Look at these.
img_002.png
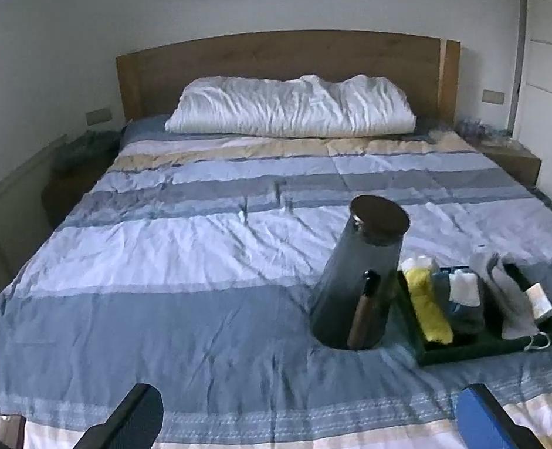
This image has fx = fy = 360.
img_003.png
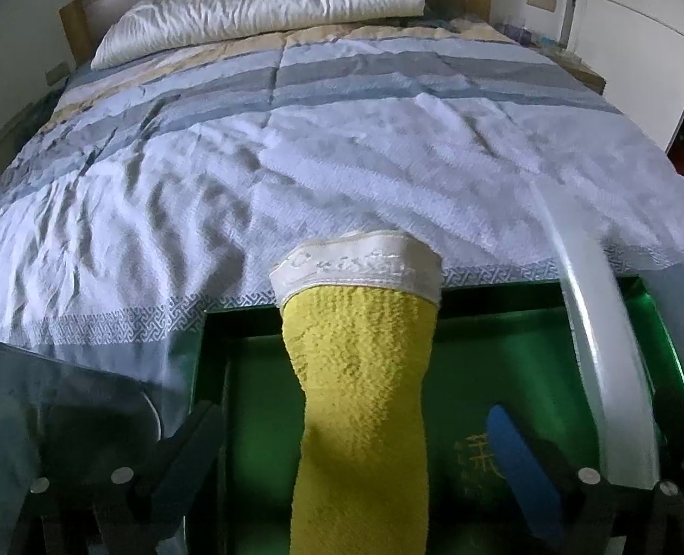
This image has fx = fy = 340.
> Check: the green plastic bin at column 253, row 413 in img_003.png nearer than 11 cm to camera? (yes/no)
No
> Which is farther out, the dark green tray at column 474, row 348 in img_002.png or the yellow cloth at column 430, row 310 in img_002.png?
yellow cloth
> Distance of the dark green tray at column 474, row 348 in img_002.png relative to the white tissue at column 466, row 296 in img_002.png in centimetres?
9
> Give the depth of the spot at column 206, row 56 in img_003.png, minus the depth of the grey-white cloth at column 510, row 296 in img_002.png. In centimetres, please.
18
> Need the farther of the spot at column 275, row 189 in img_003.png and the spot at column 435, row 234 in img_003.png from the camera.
spot at column 275, row 189 in img_003.png
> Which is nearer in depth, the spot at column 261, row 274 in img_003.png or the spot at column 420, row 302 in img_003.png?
spot at column 420, row 302 in img_003.png
